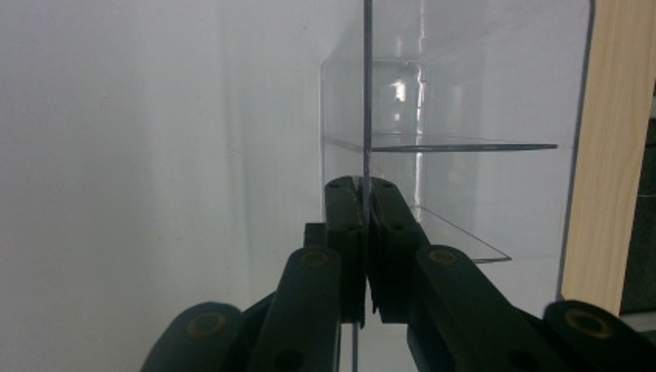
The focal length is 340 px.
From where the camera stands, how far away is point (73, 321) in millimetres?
167

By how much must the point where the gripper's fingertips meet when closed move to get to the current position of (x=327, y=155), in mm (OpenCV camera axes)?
(-9, -23, 71)

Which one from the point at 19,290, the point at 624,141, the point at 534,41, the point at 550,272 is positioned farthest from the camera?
the point at 624,141

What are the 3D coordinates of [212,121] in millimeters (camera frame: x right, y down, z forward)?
(-57, -32, 167)

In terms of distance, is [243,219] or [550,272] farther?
[550,272]

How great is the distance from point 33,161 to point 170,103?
2.59 inches

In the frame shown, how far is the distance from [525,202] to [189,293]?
211mm

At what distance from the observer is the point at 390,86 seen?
0.185m

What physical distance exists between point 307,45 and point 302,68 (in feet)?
0.039

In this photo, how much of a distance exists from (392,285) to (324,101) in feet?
0.399

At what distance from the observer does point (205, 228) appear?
17.4cm

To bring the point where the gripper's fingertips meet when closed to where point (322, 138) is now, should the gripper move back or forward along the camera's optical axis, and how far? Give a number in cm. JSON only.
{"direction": "forward", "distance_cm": 6.9}

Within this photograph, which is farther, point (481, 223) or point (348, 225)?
point (481, 223)

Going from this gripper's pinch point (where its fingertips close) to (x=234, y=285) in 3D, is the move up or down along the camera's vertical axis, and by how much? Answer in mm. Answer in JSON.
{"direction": "down", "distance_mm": 48}

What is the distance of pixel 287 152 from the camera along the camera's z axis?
0.178m

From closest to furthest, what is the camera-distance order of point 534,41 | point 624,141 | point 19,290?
point 19,290
point 534,41
point 624,141

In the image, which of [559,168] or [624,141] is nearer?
[559,168]

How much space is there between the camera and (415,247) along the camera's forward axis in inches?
3.05

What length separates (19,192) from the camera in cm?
15.3

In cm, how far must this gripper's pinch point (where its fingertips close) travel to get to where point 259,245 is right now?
8.8

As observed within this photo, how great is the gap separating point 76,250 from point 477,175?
222mm

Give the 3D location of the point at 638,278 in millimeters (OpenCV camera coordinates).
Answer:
(1074, 320, 1156)

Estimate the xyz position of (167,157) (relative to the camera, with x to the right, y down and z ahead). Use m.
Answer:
(-0.078, -0.014, 0.165)

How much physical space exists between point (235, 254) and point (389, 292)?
0.393ft

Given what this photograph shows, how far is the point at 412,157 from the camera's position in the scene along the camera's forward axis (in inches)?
7.68

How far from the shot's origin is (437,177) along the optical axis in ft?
0.658

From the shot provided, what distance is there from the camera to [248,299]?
0.186 metres
